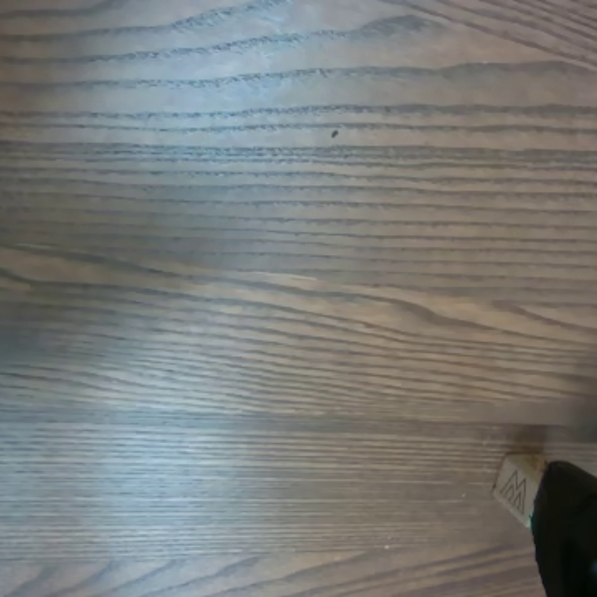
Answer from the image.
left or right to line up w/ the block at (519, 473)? Right.
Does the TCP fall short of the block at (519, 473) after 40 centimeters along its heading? No.
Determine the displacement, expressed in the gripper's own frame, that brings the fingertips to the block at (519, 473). 16.4 centimeters to the right, 16.1 centimeters down, 17.0 centimeters forward.
